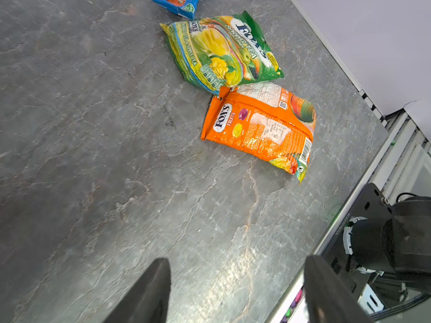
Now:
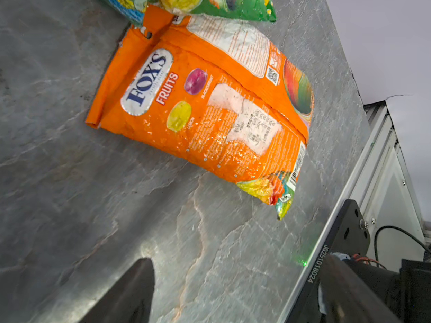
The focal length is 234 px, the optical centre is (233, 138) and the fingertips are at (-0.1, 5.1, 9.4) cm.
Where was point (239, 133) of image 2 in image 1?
[266, 134]
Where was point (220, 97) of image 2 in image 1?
[255, 119]
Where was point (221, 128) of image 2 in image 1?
[257, 133]
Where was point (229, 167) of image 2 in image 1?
[263, 151]
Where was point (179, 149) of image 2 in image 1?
[239, 144]
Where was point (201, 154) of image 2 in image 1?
[249, 146]
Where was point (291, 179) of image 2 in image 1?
[301, 157]
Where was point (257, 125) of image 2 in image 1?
[276, 130]
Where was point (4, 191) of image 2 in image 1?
[178, 164]
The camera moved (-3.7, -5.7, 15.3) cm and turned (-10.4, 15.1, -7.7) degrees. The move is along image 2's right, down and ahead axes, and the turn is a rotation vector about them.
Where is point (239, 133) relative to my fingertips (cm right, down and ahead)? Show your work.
In image 1: (266, 134)
Lens distortion: small
Corrected for the turn = (266, 134) rotated by (10.4, -15.1, 7.7) degrees = (207, 91)
Parallax in y = 91 − 133 = -42 px
Pixels from centre = 91 − 138 = -47 px
Depth = (focal length × move down − pixels from centre × move ahead) ÷ parallax = (234 × (-5.7) − (-47) × 15.3) ÷ (-42) = (-1333.8 − (-719.1)) ÷ (-42) = -614.7 ÷ (-42) = 14.6 cm
Right of the camera = (x − centre x) × depth ÷ focal length = (239 − 233) × 14.6 ÷ 234 = 0.4 cm
Down from the camera = (y − centre y) × depth ÷ focal length = (133 − 138) × 14.6 ÷ 234 = -0.3 cm
Offset = (right, down, depth) − fingertips = (0.4, -0.3, 14.6) − (-0.1, 5.1, 9.4) = (0.5, -5.4, 5.2) cm
Is that point where the fingertips would close? no
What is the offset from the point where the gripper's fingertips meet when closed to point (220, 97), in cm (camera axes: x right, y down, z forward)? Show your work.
In image 1: (255, 119)
Lens distortion: small
Corrected for the turn = (255, 119) rotated by (10.4, -15.1, 7.7) degrees = (198, 74)
Parallax in y = 74 − 97 = -23 px
Pixels from centre = 74 − 138 = -64 px
Depth = (focal length × move down − pixels from centre × move ahead) ÷ parallax = (234 × (-5.7) − (-64) × 15.3) ÷ (-23) = (-1333.8 − (-979.2)) ÷ (-23) = -354.6 ÷ (-23) = 15.4 cm
Right of the camera ≈ -0.9 cm
Down from the camera ≈ -2.5 cm
Offset = (right, down, depth) − fingertips = (-0.9, -2.5, 15.4) − (-0.1, 5.1, 9.4) = (-0.8, -7.6, 6.0) cm
Is that point where the fingertips would close? no
